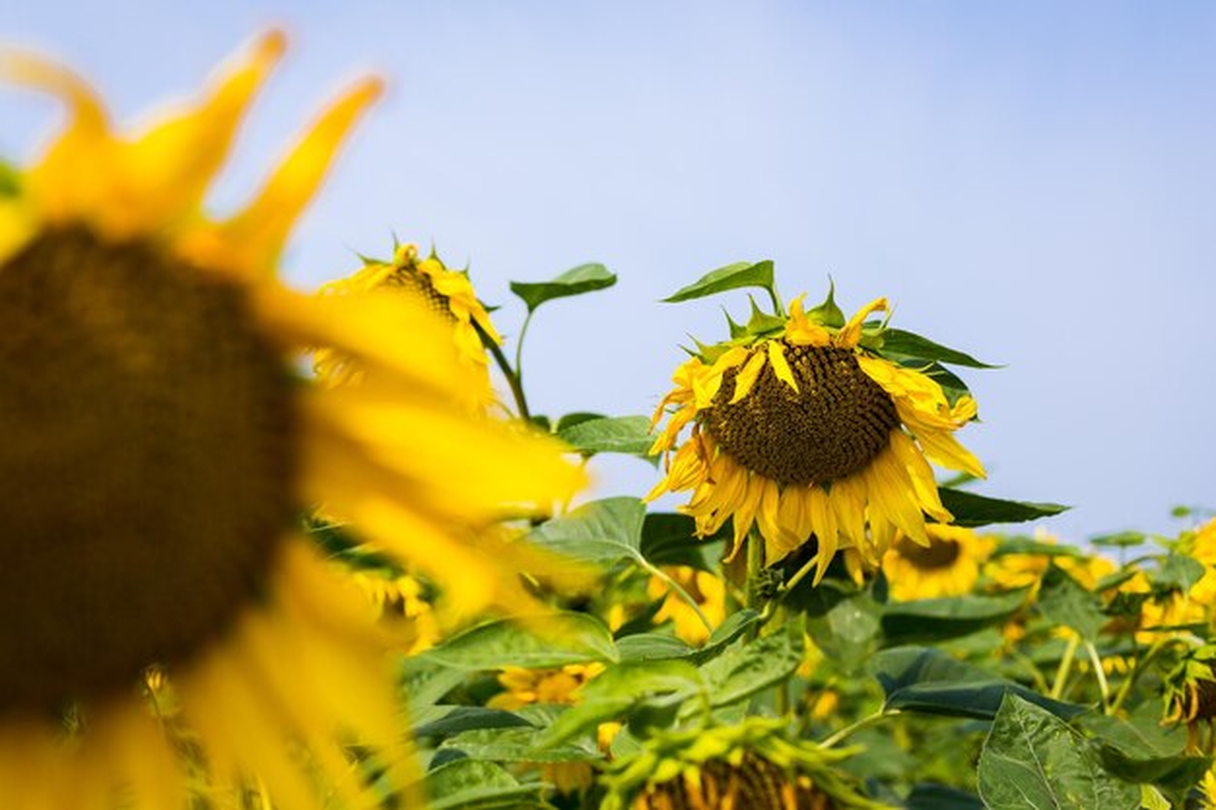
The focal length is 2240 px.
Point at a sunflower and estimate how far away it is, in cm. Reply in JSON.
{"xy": [810, 436], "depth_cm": 148.9}
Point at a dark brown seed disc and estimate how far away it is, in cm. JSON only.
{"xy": [805, 418], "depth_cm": 148.2}
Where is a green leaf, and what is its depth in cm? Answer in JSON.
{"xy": [948, 686], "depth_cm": 145.5}
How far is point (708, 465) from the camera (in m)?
1.50
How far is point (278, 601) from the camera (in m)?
1.00
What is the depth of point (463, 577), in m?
0.96
